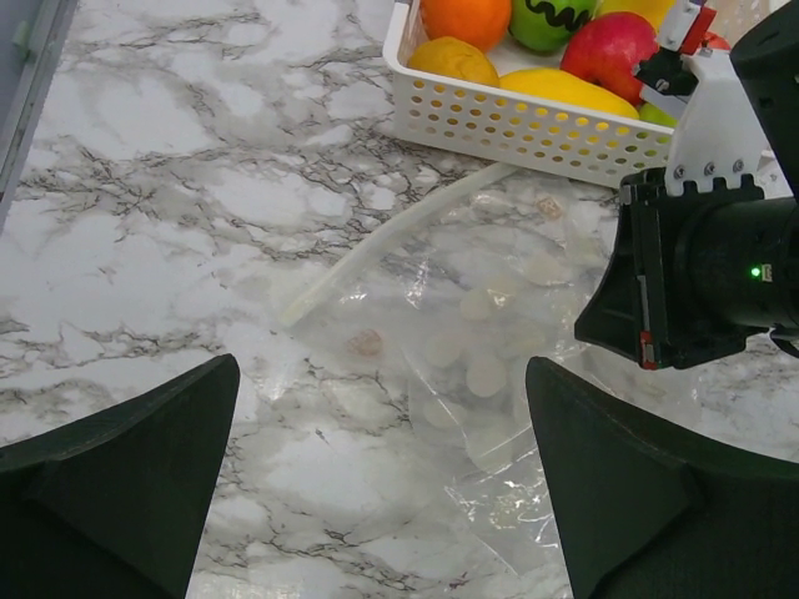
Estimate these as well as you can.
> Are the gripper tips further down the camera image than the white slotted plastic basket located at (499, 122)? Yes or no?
Yes
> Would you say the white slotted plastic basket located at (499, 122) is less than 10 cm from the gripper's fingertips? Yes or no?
No
